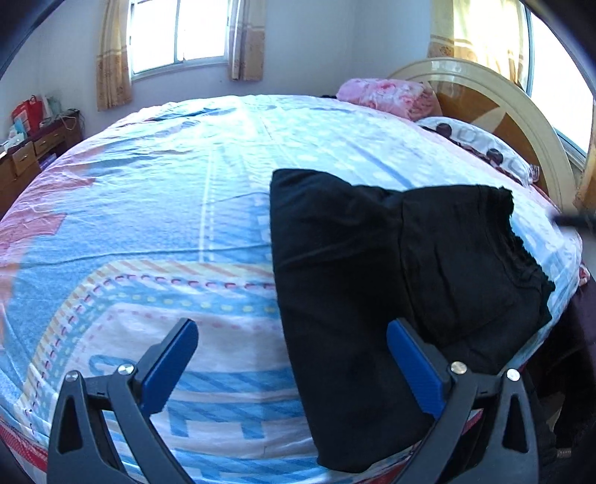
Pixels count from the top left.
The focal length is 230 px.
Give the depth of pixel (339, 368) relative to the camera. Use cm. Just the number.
10.5

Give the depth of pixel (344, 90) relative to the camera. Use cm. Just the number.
114.8

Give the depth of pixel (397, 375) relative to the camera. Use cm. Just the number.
9.6

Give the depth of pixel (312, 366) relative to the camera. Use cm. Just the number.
10.9

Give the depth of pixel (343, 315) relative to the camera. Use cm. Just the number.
12.2

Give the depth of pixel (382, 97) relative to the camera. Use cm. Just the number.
97.6

